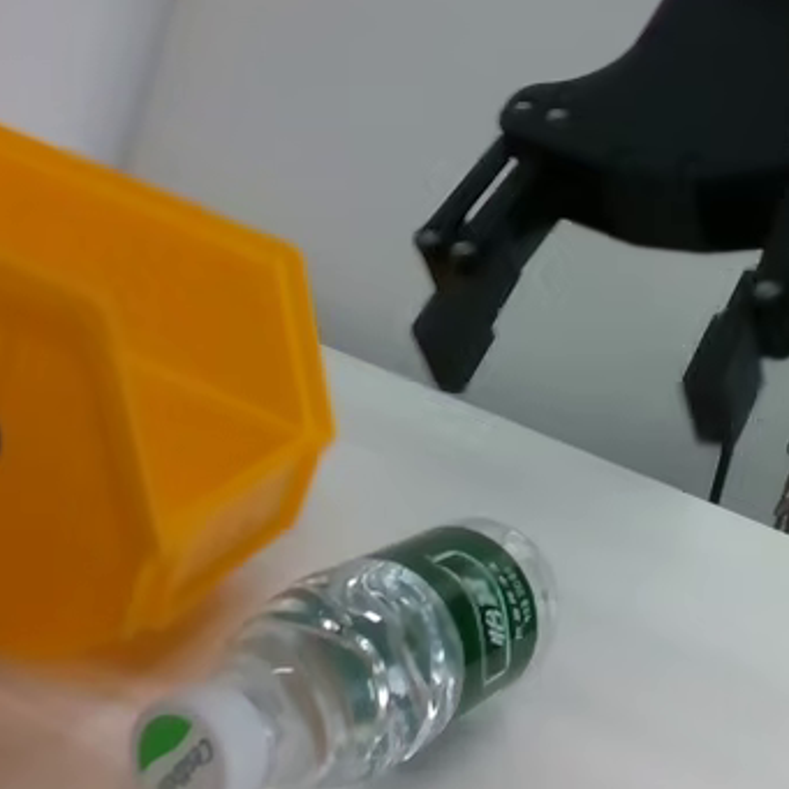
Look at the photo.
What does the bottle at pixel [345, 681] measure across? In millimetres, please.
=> I'd say 59 millimetres.
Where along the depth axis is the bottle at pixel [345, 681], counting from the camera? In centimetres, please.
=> That's 37.8 centimetres.
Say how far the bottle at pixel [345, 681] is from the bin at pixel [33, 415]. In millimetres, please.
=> They're about 111 millimetres apart.
